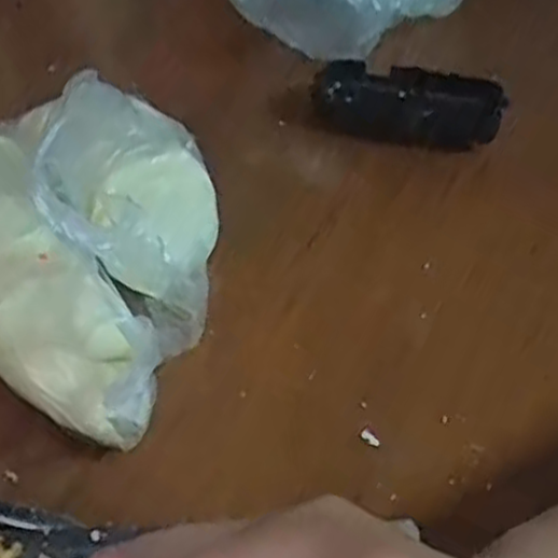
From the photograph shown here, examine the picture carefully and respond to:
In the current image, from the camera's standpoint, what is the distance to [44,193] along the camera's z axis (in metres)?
0.30

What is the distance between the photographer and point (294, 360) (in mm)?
363

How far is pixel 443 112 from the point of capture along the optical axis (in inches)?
20.09

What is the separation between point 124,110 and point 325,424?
0.16m

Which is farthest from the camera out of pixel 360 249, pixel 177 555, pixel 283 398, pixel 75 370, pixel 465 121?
pixel 465 121

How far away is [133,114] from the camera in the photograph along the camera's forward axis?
14.25 inches

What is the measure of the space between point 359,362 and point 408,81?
22.6 centimetres

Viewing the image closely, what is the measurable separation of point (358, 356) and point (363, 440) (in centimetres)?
4.4

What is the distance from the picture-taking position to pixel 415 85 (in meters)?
0.52

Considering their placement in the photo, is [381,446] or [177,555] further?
[381,446]

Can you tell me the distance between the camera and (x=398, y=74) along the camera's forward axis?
51.8 centimetres

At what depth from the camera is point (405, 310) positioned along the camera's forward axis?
15.43 inches

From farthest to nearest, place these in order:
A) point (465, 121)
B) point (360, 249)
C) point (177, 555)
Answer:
point (465, 121)
point (360, 249)
point (177, 555)

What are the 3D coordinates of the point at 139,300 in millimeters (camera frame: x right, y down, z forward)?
(-58, 9, 344)

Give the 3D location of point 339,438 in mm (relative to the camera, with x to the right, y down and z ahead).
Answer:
(25, 65, 340)

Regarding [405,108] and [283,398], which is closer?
[283,398]

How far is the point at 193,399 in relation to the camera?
0.35 metres

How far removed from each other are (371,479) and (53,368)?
0.13 meters

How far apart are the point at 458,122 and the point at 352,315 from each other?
0.583 feet

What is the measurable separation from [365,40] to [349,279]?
19.4cm

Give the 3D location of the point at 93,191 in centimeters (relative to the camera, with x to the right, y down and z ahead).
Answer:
(-7.8, -3.7, 34.9)

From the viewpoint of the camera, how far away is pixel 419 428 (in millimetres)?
339

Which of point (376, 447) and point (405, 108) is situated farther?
point (405, 108)
